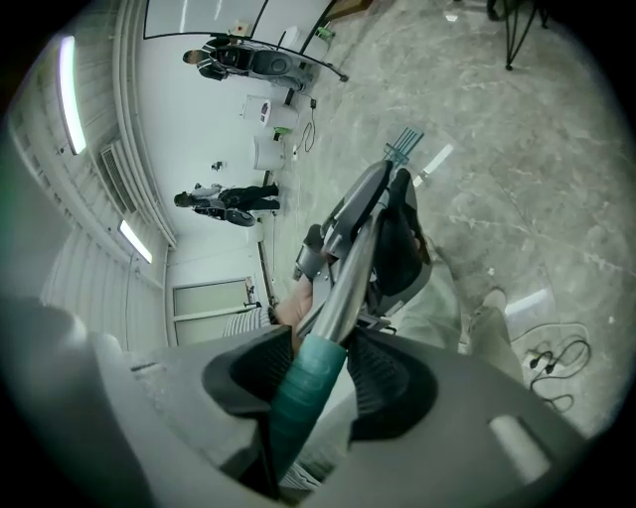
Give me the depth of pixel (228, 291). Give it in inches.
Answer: About 133.5 inches.
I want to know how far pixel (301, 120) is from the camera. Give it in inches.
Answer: About 59.2 inches.
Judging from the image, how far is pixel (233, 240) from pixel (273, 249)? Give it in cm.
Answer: About 171.7 centimetres.
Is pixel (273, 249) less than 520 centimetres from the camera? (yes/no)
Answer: Yes.
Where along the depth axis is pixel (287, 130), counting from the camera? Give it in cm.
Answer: About 184.7 centimetres.
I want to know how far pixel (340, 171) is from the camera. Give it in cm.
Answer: About 105.4 centimetres.
